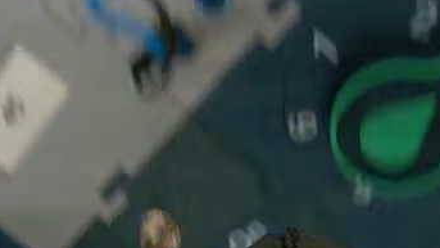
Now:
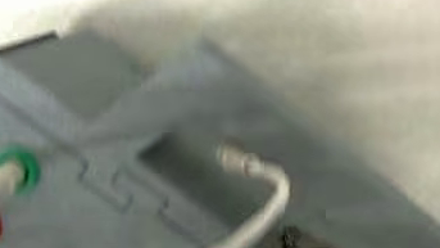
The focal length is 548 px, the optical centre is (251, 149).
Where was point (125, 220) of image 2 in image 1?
out of view
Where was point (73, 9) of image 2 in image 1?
out of view
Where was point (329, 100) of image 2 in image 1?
out of view
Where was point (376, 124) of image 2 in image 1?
out of view
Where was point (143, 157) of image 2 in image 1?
out of view
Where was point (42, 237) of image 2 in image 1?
out of view
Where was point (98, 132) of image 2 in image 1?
out of view
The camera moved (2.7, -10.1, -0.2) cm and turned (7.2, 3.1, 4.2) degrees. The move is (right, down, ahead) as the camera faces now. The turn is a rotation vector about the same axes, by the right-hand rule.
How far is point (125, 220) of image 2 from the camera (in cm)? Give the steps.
In image 1: out of view, so can't triangulate
Depth ~ 16.3 cm
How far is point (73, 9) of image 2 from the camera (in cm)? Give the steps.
In image 1: out of view, so can't triangulate
Depth ~ 23.1 cm
